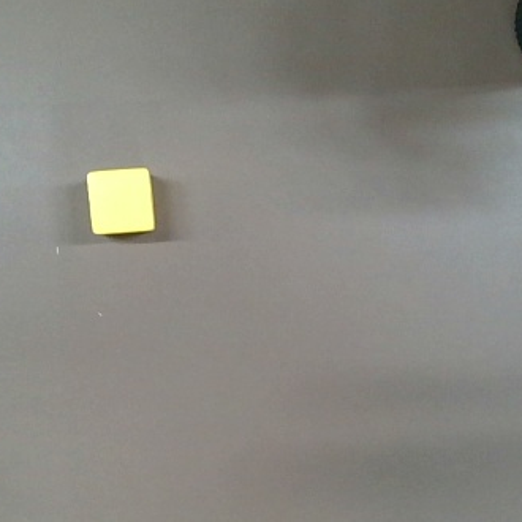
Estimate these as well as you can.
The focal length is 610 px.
The width across the yellow block works out to 4.9 centimetres.
